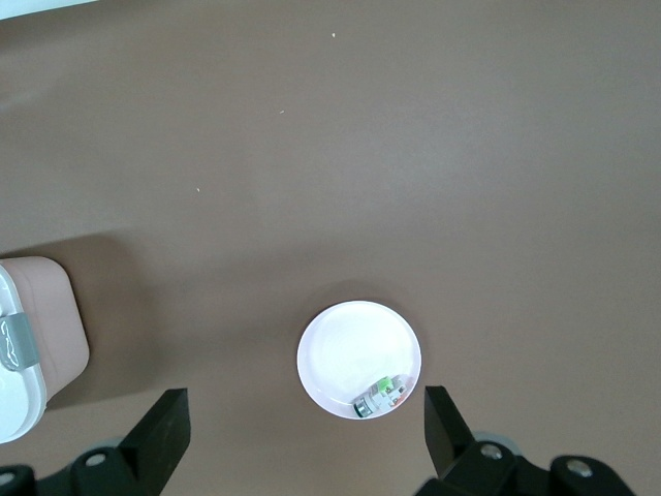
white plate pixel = (346, 358)
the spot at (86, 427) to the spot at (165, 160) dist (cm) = 44.8
